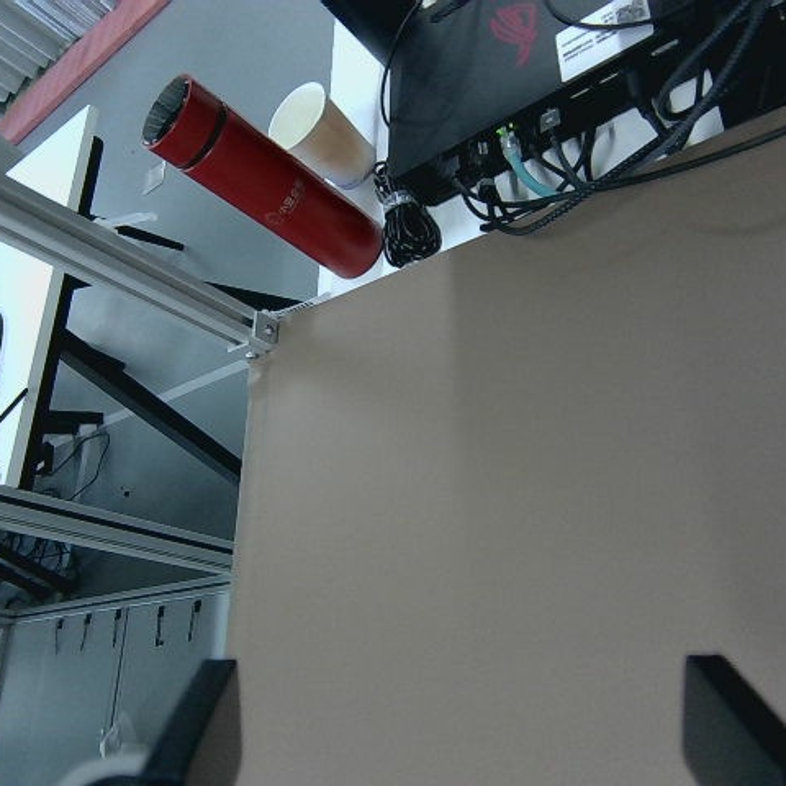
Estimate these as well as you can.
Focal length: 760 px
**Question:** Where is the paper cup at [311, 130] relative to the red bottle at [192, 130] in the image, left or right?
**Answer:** right

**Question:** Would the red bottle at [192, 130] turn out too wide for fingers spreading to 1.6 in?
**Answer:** yes

